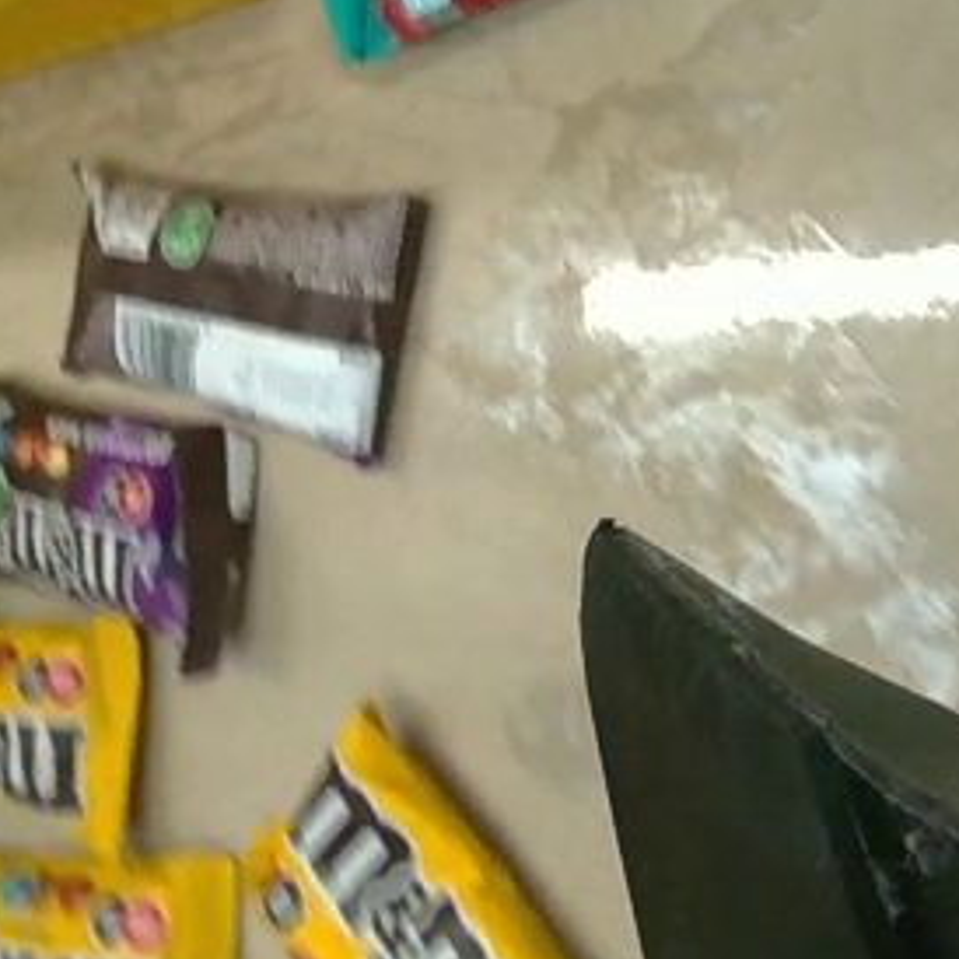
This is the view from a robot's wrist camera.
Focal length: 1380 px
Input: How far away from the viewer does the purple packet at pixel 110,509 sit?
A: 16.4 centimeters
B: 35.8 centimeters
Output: B: 35.8 centimeters
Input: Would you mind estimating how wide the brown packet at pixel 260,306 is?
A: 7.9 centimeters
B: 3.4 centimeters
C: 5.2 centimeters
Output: C: 5.2 centimeters
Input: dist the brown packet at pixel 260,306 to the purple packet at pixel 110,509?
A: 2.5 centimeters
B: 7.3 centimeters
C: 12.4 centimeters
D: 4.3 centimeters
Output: B: 7.3 centimeters
